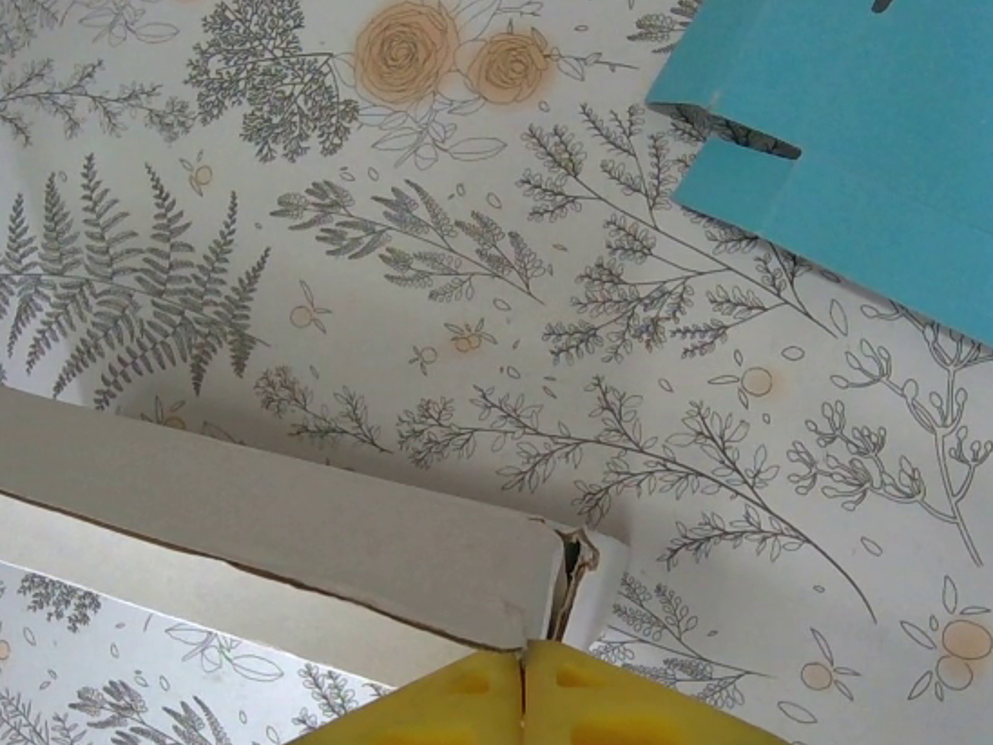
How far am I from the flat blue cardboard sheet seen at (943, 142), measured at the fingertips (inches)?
8
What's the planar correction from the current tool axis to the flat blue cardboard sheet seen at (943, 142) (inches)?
right: 5, up: 2
